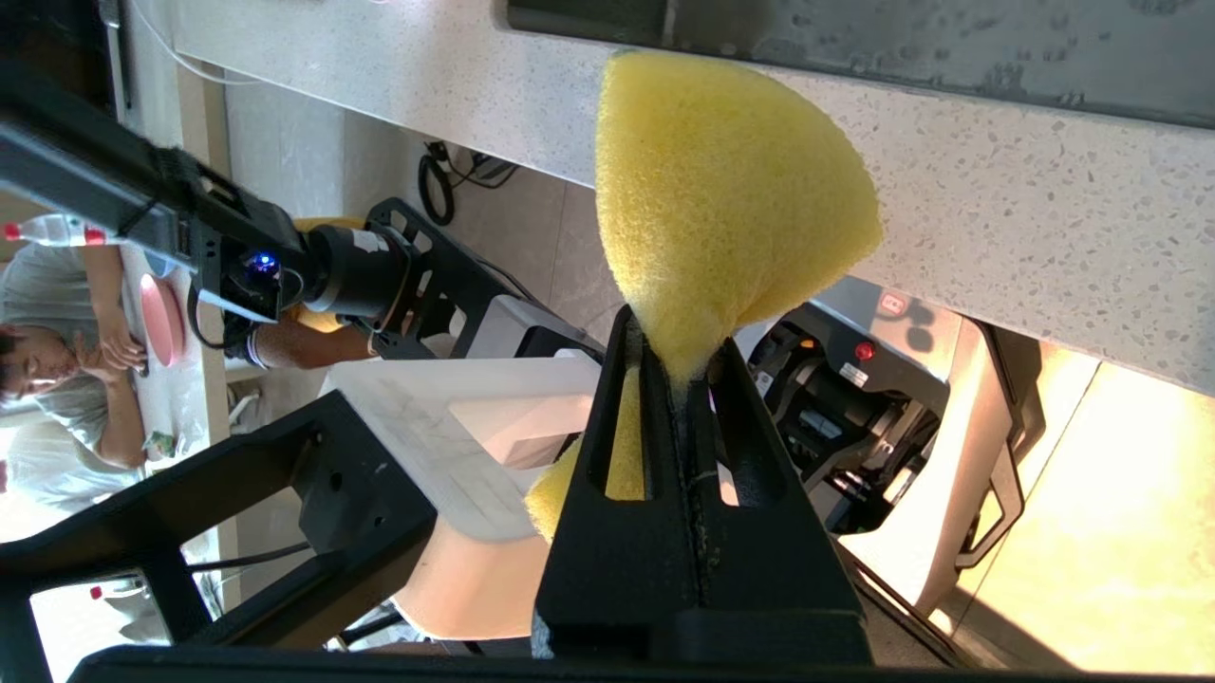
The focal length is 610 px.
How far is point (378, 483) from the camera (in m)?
0.26
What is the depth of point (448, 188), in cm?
200.3
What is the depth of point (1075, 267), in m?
0.28
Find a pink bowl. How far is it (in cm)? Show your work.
Position in the image: (162, 314)
Opposite edges: (156, 278), (170, 365)
Size in the image = √((170 − 156)² + (365 − 278)²) = 88 px
Actual size ≈ 18.8 cm
Depth = focal length × actual size ÷ size in the image = 610 × 18.8 ÷ 88 = 130.3 cm
